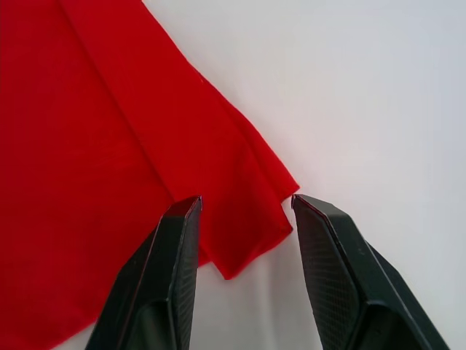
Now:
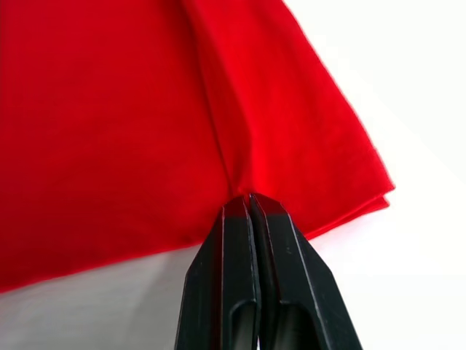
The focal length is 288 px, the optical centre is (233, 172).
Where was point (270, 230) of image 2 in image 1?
on the gripper
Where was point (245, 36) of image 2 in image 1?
[119, 95]
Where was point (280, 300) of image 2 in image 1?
on the gripper
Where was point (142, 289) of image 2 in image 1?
out of view
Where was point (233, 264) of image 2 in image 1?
on the gripper
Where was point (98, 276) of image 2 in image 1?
out of view
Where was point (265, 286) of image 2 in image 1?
on the gripper
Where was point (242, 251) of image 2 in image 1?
on the gripper
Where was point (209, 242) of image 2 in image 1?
on the gripper
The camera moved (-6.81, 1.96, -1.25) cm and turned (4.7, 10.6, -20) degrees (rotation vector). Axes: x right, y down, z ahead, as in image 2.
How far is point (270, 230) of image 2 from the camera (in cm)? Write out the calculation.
Same point in image 1: it moves with the camera, so can't triangulate
Estimated depth: about 6.8 cm
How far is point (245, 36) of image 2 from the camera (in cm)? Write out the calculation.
Same point in image 1: (119, 95)
Lens distortion: small
Corrected for the turn = (119, 95) rotated by (-4.7, -10.6, 20) degrees = (89, 68)
Disparity in x = 89 - 245 = -156 px
Pixels from centre = 89 - 233 = -144 px
Depth = (focal length * move right - pixels from centre * move ahead) / disparity = (288 * (-6.81) - (-144) * (-1.25)) / (-156) = (-1961.28 - 180) / (-156) = -2141.28 / (-156) = 13.7 cm
